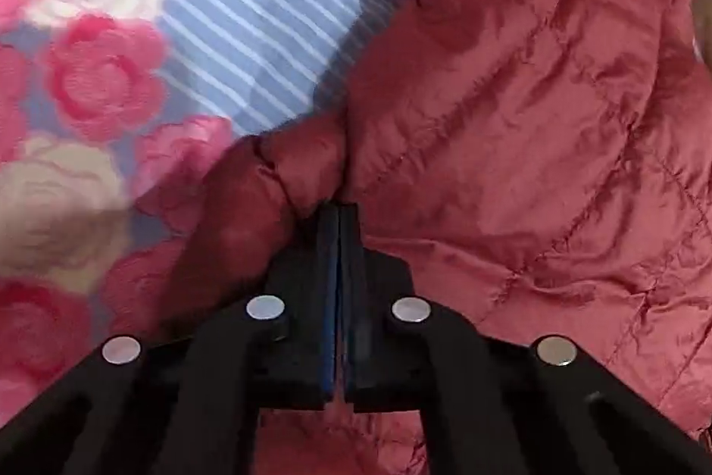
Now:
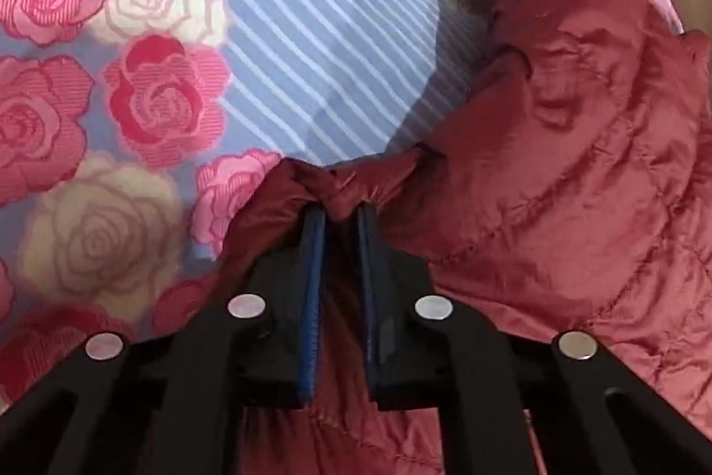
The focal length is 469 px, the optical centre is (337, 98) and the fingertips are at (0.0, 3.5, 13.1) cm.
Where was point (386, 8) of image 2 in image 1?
out of view
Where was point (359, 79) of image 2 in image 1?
[303, 39]
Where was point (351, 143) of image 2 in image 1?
[297, 100]
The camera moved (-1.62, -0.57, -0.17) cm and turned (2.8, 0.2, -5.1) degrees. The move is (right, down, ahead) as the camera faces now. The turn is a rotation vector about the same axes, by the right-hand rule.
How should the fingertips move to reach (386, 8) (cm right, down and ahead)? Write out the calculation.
Same point in image 1: out of view, so can't triangulate
Depth by eye ~ 16.3 cm
Right of the camera = (x - centre x) * depth / focal length = (386 - 337) * 16.3 / 469 = 1.7 cm
Down from the camera = (y - centre y) * depth / focal length = (8 - 98) * 16.3 / 469 = -3.1 cm
From the fingertips = (right, down, depth) - fingertips = (1.7, -3.1, 16.3) - (0.0, 3.5, 13.1) = (1.7, -6.6, 3.2) cm
If I closed now, would that point be between the fingertips? no
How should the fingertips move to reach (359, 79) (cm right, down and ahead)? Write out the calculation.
Same point in image 1: (303, 39)
Lens distortion: small
Corrected for the turn = (303, 39) rotated by (-2.8, -0.2, 5.1) degrees = (306, 59)
Parallax in x = 306 - 359 = -53 px
Pixels from centre = 306 - 337 = -31 px
Depth = (focal length * move right - pixels from centre * move ahead) / parallax = (469 * (-1.62) - (-31) * (-0.17)) / (-53) = (-759.78 - 5.27) / (-53) = -765.05 / (-53) = 14.4 cm
Right of the camera = (x - centre x) * depth / focal length = (359 - 337) * 14.4 / 469 = 0.7 cm
Down from the camera = (y - centre y) * depth / focal length = (79 - 98) * 14.4 / 469 = -0.6 cm
From the fingertips = (right, down, depth) - fingertips = (0.7, -0.6, 14.4) - (0.0, 3.5, 13.1) = (0.7, -4.1, 1.3) cm
If I closed now, would that point be between the fingertips? no
